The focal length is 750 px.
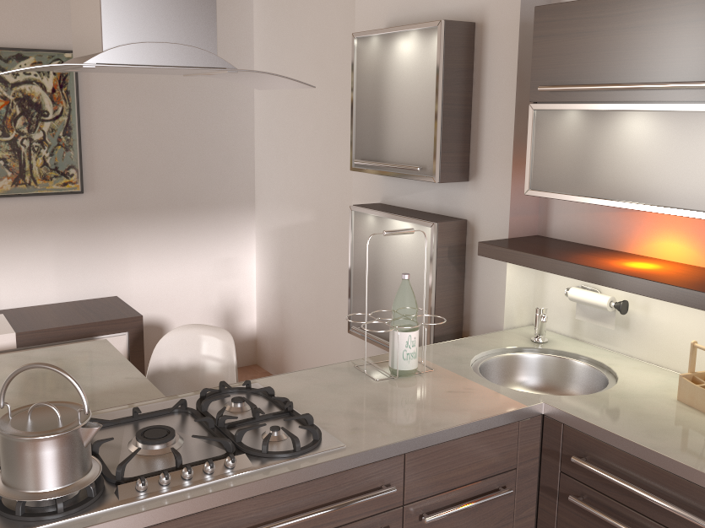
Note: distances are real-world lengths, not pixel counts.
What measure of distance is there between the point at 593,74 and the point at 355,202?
1595 millimetres

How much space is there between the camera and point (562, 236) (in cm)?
276

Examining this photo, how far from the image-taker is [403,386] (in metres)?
2.26

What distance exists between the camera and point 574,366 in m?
2.58

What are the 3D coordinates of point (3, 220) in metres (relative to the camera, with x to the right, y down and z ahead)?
(-1.92, -0.24, 4.06)

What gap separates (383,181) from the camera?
11.2ft

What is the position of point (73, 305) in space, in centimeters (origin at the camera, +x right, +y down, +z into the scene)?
(-159, 24, 422)

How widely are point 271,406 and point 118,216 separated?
270 centimetres

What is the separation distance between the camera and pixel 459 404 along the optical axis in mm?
2136

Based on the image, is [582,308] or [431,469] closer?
[431,469]

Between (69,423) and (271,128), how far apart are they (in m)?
3.28

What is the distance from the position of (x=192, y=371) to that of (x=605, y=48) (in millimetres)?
1938

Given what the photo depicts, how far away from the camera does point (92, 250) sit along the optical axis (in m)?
4.36

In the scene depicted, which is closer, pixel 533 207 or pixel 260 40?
pixel 533 207

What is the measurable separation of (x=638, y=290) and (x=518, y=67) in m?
0.95

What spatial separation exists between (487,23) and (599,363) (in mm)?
1283

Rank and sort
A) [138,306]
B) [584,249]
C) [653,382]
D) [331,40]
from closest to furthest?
[653,382] < [584,249] < [331,40] < [138,306]

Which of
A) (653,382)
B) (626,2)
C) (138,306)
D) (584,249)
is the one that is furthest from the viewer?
(138,306)

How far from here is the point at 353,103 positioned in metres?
3.25

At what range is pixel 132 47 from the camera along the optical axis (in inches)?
58.8

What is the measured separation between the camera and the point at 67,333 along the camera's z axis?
3.84m

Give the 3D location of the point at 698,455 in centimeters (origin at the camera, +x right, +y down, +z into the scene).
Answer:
(84, 46, 185)

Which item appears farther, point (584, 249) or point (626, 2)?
point (584, 249)
